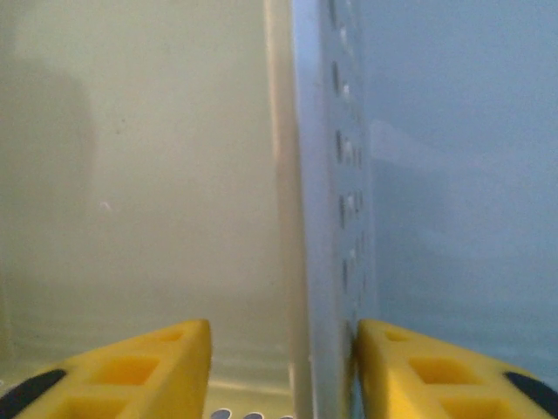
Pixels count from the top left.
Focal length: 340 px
Prompt: Nearer to camera: the spot at pixel (164,89), or the blue basket at (454,174)? Format: JSON
Response: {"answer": "blue basket at (454,174)"}

Prompt: What's the z-distance of the spot at pixel (193,110) from the camera? Use centimetres. No need to be exact. Format: JSON
Response: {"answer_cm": 16}

Prompt: Find the real distance, not the image one, between the green basket at (139,174) and the spot at pixel (270,375). Use centimetres. No need to be exact. Format: JSON
Response: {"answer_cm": 12}

Prompt: The green basket at (139,174) vs the spot at pixel (380,127): is the first one farther from the camera? Format: JSON
Response: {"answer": true}

